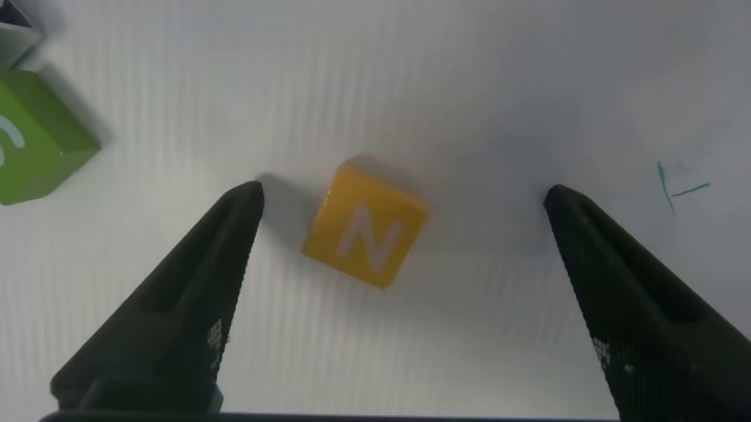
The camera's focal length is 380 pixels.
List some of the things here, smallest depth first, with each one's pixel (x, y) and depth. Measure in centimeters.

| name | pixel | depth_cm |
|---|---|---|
| green letter block | [42, 144] | 11.0 |
| orange letter block | [365, 227] | 11.3 |

